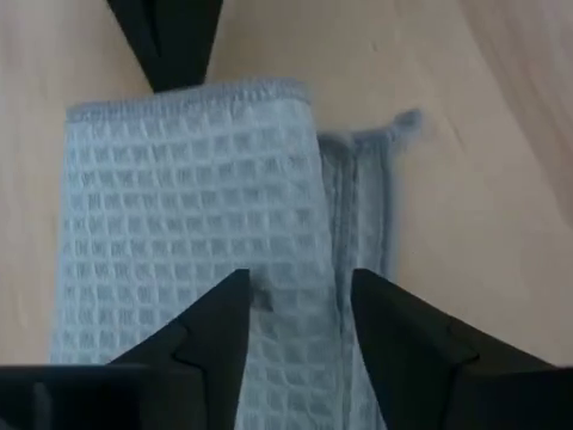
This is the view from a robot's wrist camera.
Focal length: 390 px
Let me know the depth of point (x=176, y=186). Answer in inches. Its depth is about 4.5 in.
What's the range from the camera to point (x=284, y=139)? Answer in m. 0.108 m or so.
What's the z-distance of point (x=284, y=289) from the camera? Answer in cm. I'd estimate 11.1 cm.
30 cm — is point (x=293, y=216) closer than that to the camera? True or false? true
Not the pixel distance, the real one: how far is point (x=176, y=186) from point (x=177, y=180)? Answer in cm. 0.2 cm or so.
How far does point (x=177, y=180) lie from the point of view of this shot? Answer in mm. I'd say 115 mm.
